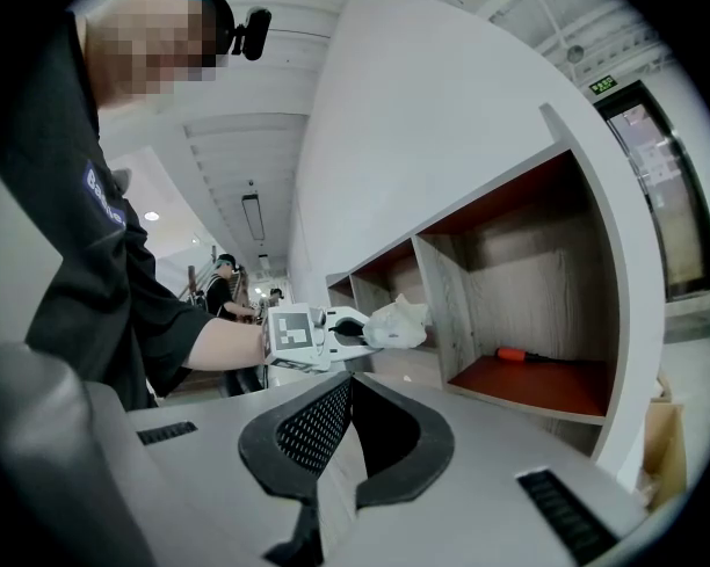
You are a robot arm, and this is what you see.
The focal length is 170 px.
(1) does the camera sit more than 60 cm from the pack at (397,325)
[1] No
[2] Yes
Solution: 1
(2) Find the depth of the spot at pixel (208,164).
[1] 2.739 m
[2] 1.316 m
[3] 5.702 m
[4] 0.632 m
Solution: 2
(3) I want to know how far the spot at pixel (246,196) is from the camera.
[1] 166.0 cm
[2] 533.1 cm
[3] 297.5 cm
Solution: 1
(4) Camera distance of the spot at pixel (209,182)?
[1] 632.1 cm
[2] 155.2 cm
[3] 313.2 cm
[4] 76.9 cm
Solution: 2
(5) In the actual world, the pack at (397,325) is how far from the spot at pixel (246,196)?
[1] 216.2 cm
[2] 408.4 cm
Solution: 1
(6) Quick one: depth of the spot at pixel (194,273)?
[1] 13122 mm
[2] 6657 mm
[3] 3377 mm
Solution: 3
